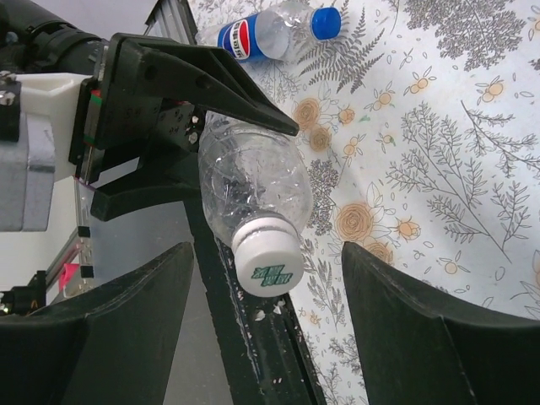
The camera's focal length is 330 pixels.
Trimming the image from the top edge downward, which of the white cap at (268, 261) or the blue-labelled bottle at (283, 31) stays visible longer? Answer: The white cap
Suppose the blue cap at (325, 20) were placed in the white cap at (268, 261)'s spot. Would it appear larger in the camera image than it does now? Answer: Yes
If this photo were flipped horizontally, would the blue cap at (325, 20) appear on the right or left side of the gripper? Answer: Left
